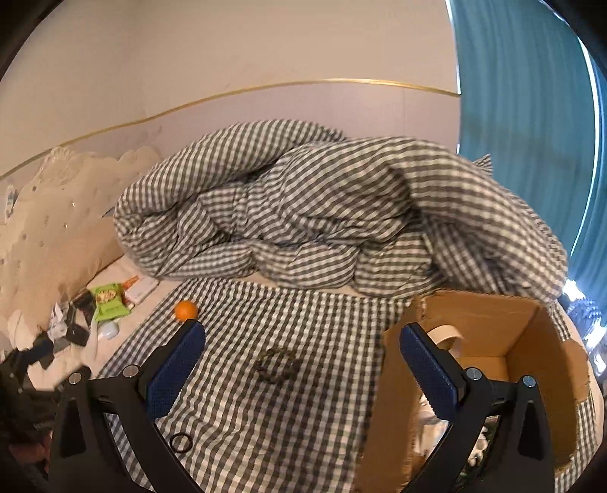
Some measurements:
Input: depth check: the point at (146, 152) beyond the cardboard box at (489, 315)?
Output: yes
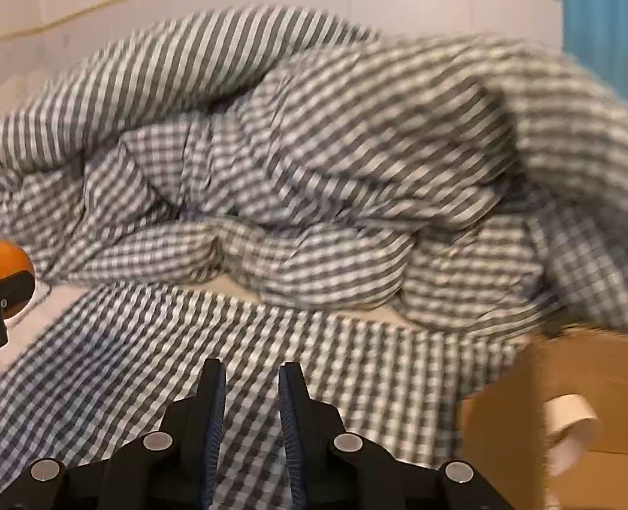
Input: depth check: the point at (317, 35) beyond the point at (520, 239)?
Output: yes
